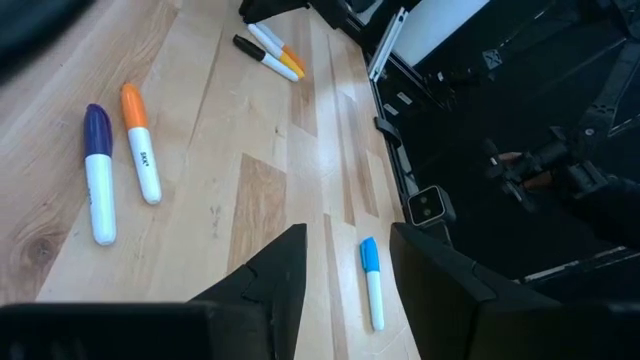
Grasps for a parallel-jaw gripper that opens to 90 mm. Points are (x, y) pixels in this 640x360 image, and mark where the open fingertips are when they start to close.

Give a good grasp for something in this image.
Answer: [[357, 276], [381, 283]]

